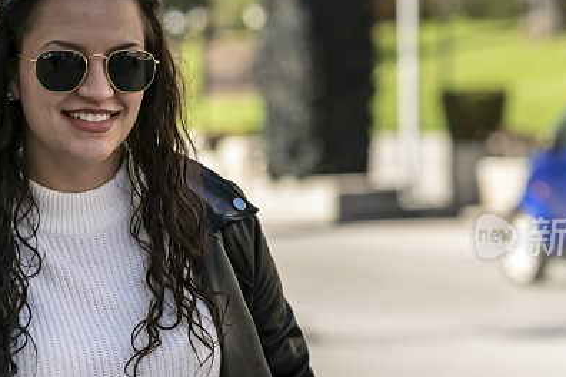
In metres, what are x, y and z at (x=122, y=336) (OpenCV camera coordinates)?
(-0.23, 0.21, 2.86)

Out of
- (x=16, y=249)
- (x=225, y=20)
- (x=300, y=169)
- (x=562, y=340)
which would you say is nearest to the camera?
(x=16, y=249)

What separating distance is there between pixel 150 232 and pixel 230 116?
3378cm

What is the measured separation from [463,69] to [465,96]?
57.0 ft

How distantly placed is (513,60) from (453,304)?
24.6 m

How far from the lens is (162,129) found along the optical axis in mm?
3024

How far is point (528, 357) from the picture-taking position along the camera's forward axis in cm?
1135

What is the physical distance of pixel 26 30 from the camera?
2922 mm

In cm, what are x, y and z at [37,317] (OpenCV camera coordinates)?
(-35, 18, 286)

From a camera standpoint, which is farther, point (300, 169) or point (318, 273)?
point (300, 169)

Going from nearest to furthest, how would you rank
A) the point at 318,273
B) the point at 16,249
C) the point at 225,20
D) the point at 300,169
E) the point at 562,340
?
the point at 16,249
the point at 562,340
the point at 318,273
the point at 300,169
the point at 225,20

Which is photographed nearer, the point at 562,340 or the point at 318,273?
the point at 562,340

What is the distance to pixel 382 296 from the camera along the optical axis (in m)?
14.4

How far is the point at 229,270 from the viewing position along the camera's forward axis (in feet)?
9.65

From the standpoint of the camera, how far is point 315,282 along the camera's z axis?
15.4m

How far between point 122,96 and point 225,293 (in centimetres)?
32

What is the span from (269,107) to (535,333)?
10626 mm

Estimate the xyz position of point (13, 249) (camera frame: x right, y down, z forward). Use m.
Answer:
(-0.38, 0.09, 2.85)

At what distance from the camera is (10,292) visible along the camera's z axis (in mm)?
2825

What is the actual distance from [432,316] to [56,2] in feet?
34.3

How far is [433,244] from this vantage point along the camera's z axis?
18.2m

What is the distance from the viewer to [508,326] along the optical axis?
41.4 feet

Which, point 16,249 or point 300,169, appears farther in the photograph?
point 300,169
